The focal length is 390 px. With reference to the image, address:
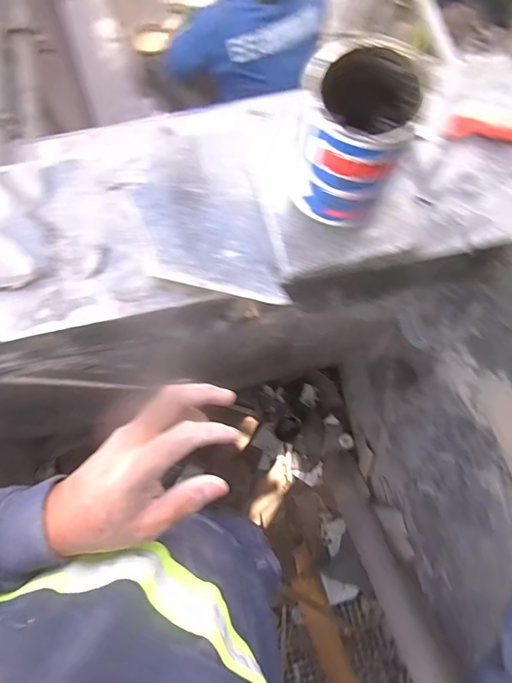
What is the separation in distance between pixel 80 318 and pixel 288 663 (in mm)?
1405

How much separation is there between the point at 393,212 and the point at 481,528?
0.633m

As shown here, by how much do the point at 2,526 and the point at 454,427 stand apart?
738 mm

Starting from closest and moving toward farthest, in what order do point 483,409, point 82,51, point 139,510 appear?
1. point 139,510
2. point 483,409
3. point 82,51

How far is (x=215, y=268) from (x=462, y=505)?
714 mm

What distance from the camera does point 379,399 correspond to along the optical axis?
106.8cm

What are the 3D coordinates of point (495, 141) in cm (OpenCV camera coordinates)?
(27.3, -22.7, 43.8)

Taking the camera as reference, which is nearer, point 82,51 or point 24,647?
point 24,647

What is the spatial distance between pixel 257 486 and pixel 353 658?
2.054 ft

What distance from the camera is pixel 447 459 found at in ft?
2.592

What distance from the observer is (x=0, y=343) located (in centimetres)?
39.0

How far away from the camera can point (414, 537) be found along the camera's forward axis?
1054mm

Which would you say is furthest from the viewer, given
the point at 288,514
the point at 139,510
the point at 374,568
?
the point at 288,514

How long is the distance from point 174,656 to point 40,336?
0.997 feet

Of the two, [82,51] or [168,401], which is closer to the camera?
[168,401]

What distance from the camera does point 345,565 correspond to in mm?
1286

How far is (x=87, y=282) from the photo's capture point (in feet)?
1.324

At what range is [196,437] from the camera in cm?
27.0

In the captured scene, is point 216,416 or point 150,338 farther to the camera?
point 216,416

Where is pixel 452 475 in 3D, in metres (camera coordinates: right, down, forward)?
(0.400, 0.272, 0.784)

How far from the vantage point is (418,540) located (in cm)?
103.4

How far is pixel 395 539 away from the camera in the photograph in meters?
1.179

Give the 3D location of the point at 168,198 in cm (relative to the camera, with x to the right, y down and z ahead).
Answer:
(-9.2, -15.0, 40.4)
